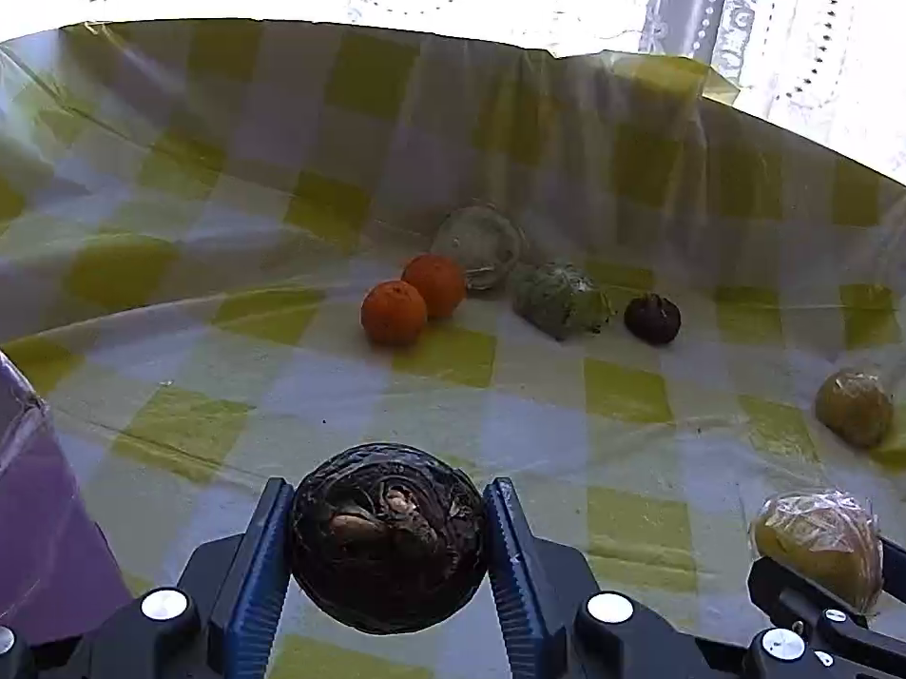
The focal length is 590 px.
the dark brown round fruit @ (x=387, y=526) width, estimated - 36 mm
camera-to-dark brown round fruit @ (x=387, y=526) distance - 100 mm
